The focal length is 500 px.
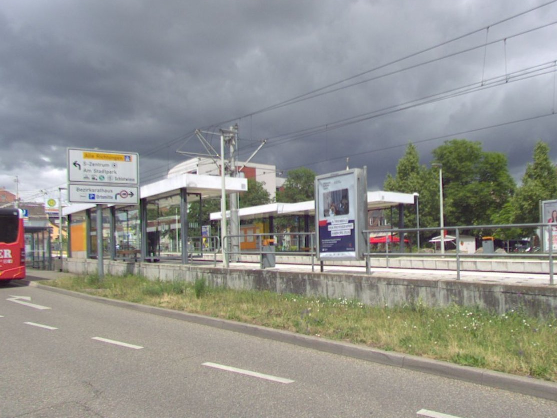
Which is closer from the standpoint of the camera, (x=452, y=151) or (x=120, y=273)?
(x=120, y=273)

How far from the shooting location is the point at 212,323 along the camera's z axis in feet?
30.7

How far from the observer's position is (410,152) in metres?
33.6

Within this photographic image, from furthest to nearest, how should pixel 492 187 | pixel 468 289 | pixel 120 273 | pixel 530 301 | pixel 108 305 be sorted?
pixel 492 187, pixel 120 273, pixel 108 305, pixel 468 289, pixel 530 301

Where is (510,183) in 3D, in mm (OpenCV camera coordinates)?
(26553, -2830, 55274)

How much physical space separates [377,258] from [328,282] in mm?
1430

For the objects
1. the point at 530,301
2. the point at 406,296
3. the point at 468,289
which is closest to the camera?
the point at 530,301

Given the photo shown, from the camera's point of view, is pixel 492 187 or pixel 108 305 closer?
pixel 108 305

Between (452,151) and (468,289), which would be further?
(452,151)

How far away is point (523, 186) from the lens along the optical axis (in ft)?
88.0

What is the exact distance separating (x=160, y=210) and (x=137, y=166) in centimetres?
179

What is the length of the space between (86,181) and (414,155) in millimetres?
22137

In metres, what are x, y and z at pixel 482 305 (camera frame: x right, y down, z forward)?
(3.21, 1.47, 7.55)

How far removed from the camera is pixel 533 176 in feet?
84.6

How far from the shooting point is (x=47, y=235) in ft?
99.0

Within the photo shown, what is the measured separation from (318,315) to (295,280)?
2.61 metres

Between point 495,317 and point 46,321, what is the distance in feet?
31.0

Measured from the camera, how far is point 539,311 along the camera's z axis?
682 cm

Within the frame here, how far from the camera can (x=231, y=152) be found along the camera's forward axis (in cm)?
2516

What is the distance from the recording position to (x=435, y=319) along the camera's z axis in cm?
772

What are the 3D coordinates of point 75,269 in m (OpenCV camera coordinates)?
(-10.34, 3.05, 26.48)

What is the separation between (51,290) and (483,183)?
51219 mm

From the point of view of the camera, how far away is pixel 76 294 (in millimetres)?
16581
